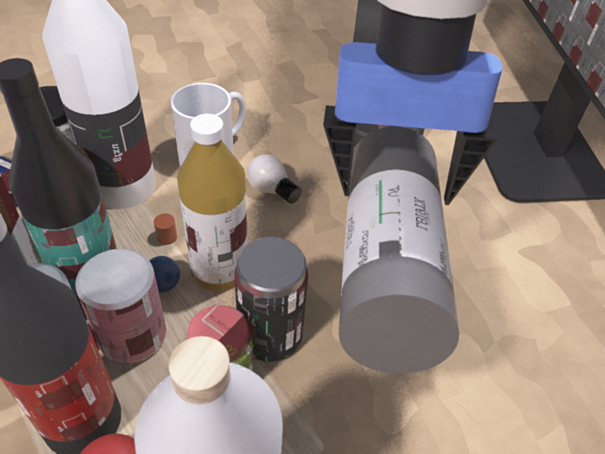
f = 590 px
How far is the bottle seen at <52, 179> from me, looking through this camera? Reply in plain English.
The bottle seen at <52, 179> sits about 52.6 cm away.
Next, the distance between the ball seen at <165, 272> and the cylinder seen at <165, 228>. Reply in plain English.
roughly 7.4 cm
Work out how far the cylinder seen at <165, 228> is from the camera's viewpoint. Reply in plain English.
72.4 cm, roughly.
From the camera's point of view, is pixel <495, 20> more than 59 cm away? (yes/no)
yes
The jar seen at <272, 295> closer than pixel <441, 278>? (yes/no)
no
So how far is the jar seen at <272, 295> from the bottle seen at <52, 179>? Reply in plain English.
It comes to 22.2 cm.
